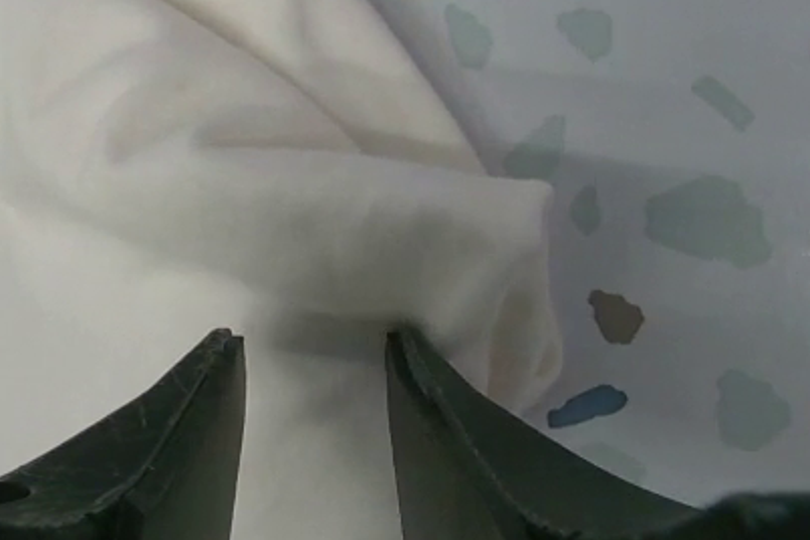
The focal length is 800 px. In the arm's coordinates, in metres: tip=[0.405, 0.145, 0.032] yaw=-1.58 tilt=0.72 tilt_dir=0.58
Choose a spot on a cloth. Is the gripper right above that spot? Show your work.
Cloth: pixel (33, 107)
Where the gripper would land: (331, 332)
Error right in the image ~ -0.063 m
Error up in the image ~ 0.041 m
Image right, in the arm's axes = (cos(yaw), sin(yaw)) = (cos(-1.58), sin(-1.58)) = (-0.009, -1.000)
Image up, in the arm's axes = (-sin(yaw), cos(yaw)) = (1.000, -0.009)
Move = error right * image right + error up * image up = -0.063 * (-0.009, -1.000) + 0.041 * (1.000, -0.009) = (0.042, 0.063) m
New position = tip + move = (0.405, 0.145) + (0.042, 0.063) = (0.447, 0.208) m
Length of the move = sqrt(0.042**2 + 0.063**2) = 0.076 m
Lined up (within 0.02 m)? 0.076 >= 0.02, so no
